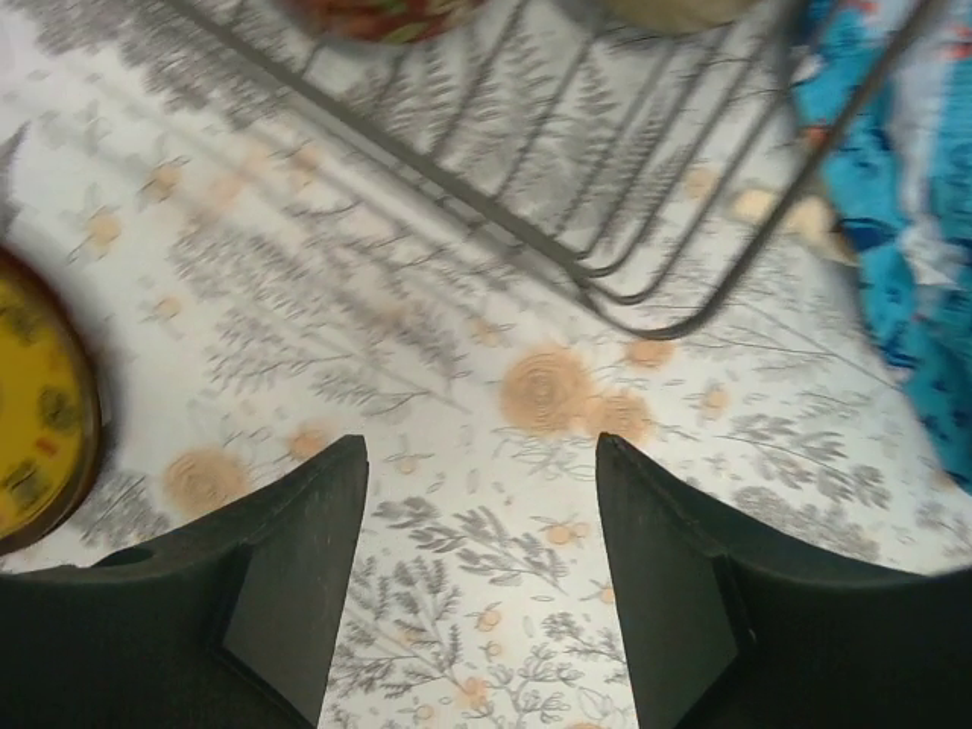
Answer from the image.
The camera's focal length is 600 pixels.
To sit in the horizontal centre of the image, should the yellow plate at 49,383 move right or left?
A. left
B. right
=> B
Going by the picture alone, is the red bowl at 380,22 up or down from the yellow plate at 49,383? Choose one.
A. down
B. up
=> B
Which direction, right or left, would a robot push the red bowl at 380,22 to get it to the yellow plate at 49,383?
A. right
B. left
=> B
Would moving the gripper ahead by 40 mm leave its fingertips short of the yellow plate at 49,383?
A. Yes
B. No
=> A
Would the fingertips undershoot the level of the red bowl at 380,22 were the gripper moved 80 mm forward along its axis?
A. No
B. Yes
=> B
